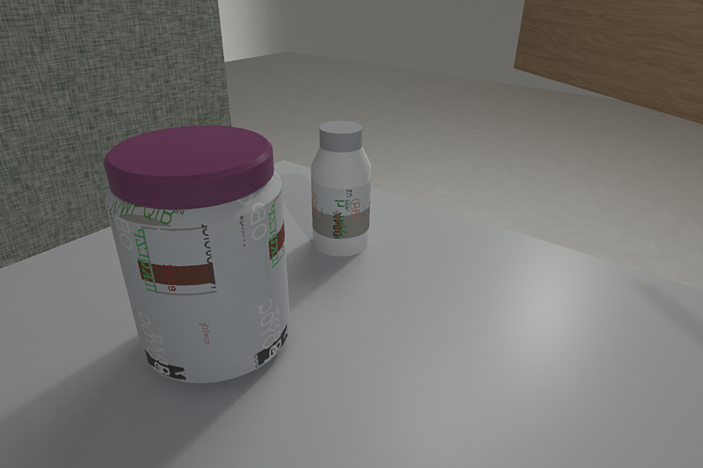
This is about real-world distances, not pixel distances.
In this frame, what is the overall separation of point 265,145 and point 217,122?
0.371 m

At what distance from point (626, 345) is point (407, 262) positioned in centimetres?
14.6

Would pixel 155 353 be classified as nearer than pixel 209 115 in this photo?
Yes

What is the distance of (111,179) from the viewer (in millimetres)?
208

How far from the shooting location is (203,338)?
0.232 metres

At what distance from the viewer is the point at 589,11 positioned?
4175 millimetres

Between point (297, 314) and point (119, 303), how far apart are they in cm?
11.4

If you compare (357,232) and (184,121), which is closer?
(357,232)

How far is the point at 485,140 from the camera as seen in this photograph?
305.1 centimetres

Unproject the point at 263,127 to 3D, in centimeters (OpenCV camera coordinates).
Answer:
(-57.9, -69.9, 323.3)

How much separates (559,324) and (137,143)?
0.255 metres

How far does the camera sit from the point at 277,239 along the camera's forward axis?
0.239 m

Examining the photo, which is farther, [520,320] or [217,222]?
[520,320]

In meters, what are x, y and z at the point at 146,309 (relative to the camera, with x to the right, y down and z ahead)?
(-0.095, 0.035, 0.230)

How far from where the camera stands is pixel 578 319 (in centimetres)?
30.2

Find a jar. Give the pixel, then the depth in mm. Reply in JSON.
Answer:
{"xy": [201, 248], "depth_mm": 210}

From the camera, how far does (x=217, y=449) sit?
0.719 feet

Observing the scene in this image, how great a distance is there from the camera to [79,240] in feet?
1.247
